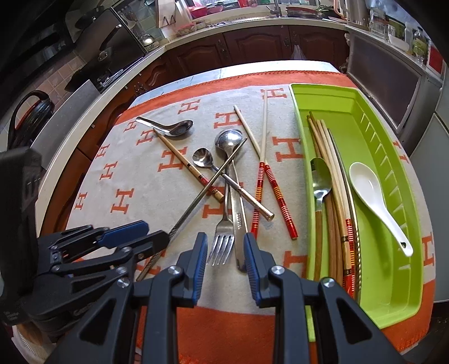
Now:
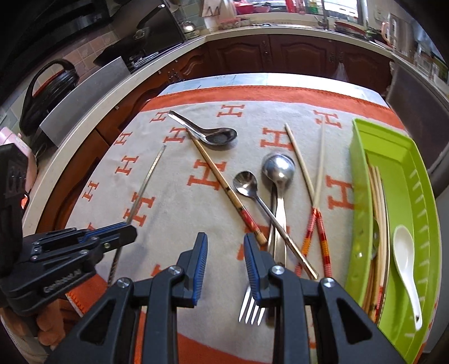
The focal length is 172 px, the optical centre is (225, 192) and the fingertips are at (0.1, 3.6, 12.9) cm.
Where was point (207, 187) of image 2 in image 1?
[173, 169]
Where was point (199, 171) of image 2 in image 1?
[166, 159]
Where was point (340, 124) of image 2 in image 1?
[285, 95]
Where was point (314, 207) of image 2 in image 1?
[261, 161]
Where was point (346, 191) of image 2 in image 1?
[293, 145]
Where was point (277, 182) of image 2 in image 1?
[228, 150]
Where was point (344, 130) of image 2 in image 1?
[289, 98]
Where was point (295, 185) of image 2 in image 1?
[245, 150]
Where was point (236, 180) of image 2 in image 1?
[194, 156]
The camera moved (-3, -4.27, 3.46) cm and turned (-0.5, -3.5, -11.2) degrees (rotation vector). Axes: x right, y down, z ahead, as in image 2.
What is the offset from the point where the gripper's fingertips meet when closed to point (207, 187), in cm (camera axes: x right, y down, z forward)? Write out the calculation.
In image 1: (173, 169)
Lens distortion: small
With the camera's turn undone = (173, 169) rotated by (0.5, 3.5, 11.2) degrees = (190, 159)
Disparity in y = 159 - 187 = -28 px
Pixels from centre = 159 - 192 = -33 px
Depth = (focal length × move down - pixels from centre × move ahead) / disparity = (172 × (-4.27) - (-33) × 3.46) / (-28) = (-734.44 - (-114.18)) / (-28) = -620.26 / (-28) = 22.2 cm
Right of the camera = (x - centre x) × depth / focal length = (207 - 225) × 22.2 / 172 = -2.3 cm
Down from the camera = (y - centre y) × depth / focal length = (187 - 192) × 22.2 / 172 = -0.6 cm
Offset = (right, down, depth) - fingertips = (-2.3, -0.6, 22.2) - (0.1, 3.6, 12.9) = (-2.4, -4.2, 9.3) cm
Between the fingers? no
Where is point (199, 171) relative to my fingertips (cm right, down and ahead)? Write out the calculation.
In image 1: (166, 159)
Lens distortion: too large to triangulate
Depth ≈ 22.9 cm
Right of the camera = (x - centre x) × depth / focal length = (199 - 225) × 22.9 / 172 = -3.5 cm
Down from the camera = (y - centre y) × depth / focal length = (171 - 192) × 22.9 / 172 = -2.8 cm
Offset = (right, down, depth) - fingertips = (-3.5, -2.8, 22.9) - (0.1, 3.6, 12.9) = (-3.6, -6.4, 10.0) cm
Between the fingers? no
